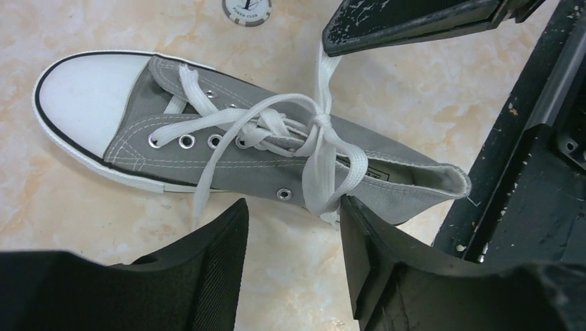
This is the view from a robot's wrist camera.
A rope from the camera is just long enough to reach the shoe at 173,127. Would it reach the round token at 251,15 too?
No

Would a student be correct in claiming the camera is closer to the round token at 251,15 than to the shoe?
No

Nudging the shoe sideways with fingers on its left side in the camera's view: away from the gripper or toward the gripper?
Toward the gripper

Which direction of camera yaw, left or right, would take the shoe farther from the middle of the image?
Right

